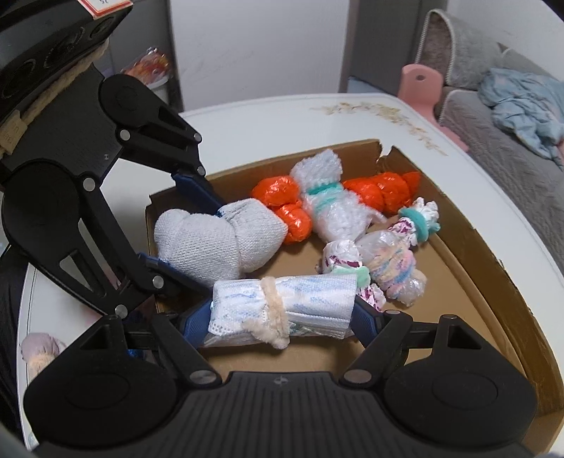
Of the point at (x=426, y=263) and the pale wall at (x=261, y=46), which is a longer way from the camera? The pale wall at (x=261, y=46).
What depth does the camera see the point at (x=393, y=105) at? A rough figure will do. About 42 centimeters.
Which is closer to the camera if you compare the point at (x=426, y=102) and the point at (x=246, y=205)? The point at (x=246, y=205).
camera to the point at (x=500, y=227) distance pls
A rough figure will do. About 24 centimeters.
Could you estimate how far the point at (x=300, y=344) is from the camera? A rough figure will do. About 17 centimeters.
